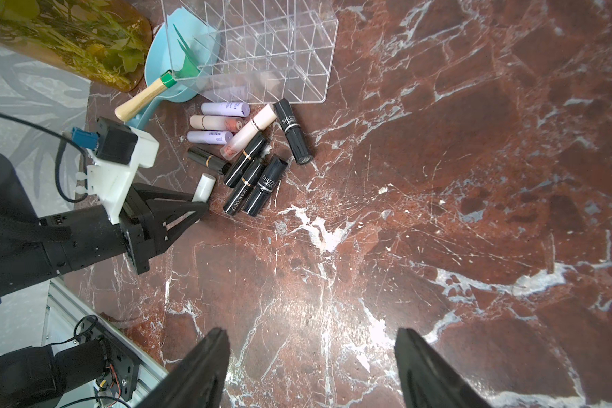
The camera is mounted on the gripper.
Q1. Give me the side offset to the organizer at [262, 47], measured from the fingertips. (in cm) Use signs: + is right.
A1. -6.6

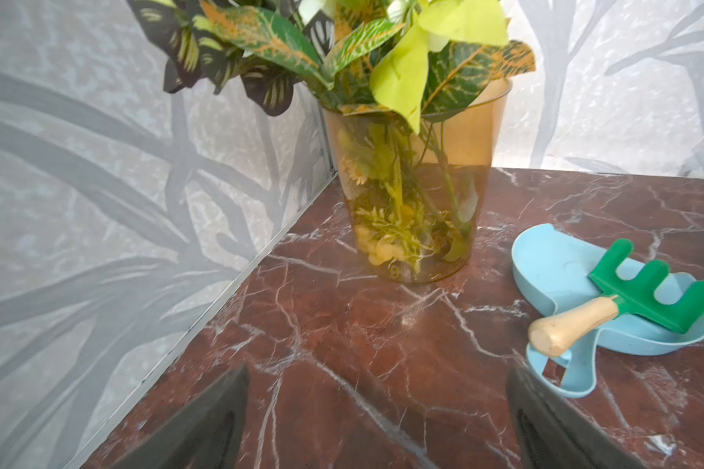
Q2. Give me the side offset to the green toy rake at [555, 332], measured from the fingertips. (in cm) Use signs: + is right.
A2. +11.2

